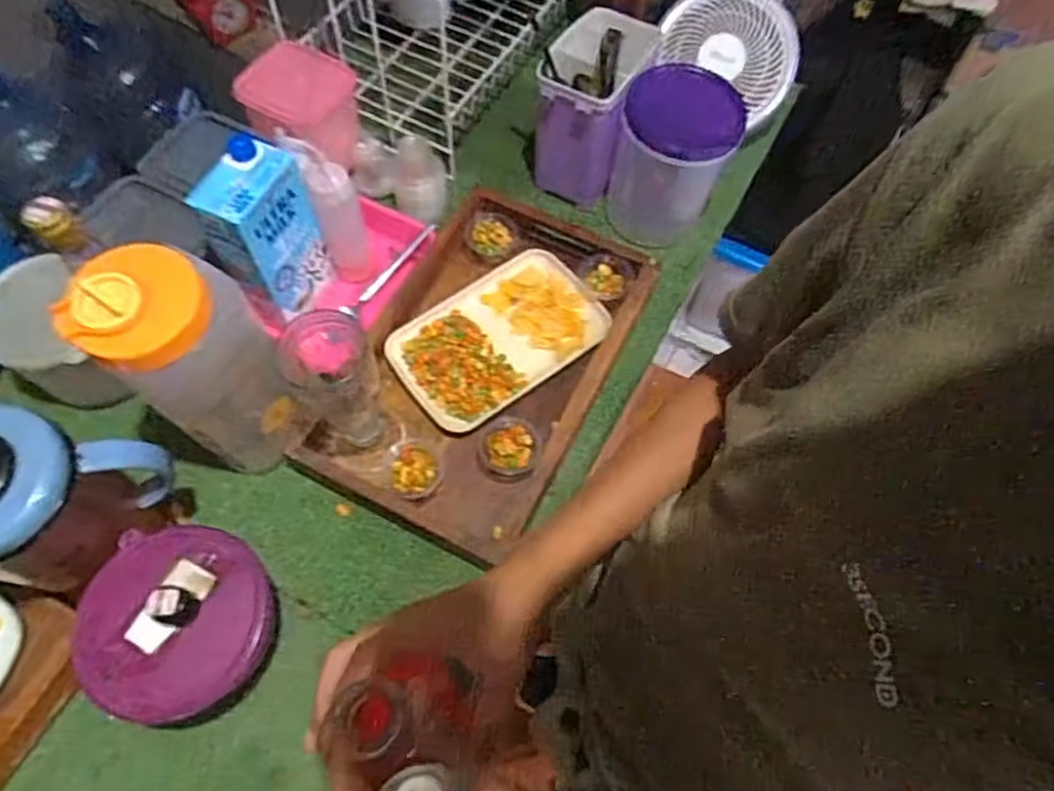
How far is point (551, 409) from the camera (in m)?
0.70
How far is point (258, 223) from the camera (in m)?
0.66
